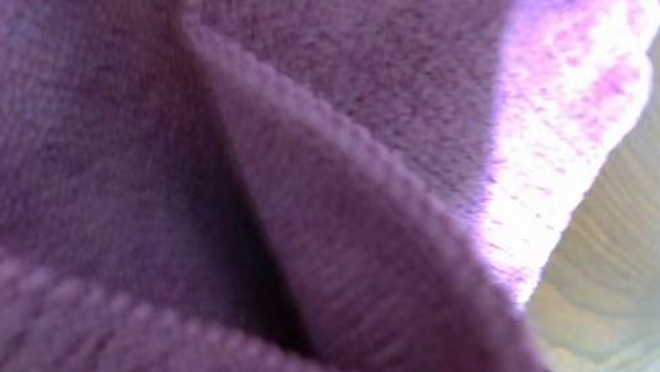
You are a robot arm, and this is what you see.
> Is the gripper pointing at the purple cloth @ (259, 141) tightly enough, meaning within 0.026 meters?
No
